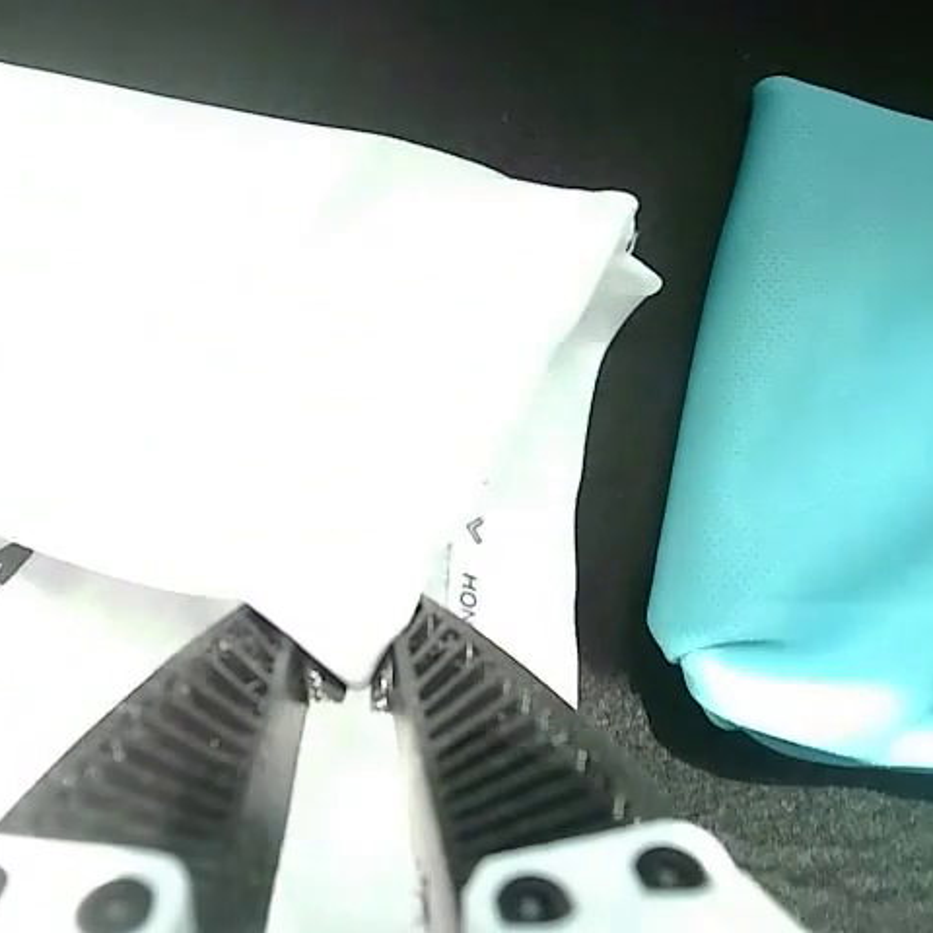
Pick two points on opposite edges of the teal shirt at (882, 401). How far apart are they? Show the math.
Real size ≈ 14.0 cm
Opposite edges: (820, 758), (931, 122)
Apparent size = √((931 − 820)² + (758 − 122)²) = 646 px
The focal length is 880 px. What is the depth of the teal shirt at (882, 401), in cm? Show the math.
Distance = focal length × real size ÷ apparent size = 880 × 14.0 ÷ 646 = 19.1 cm
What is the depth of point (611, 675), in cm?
20.8
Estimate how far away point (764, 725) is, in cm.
17.0
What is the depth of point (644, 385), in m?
0.207
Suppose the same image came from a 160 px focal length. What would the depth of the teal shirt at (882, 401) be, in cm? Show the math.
Distance = focal length × real size ÷ apparent size = 160 × 14.0 ÷ 646 = 3.5 cm
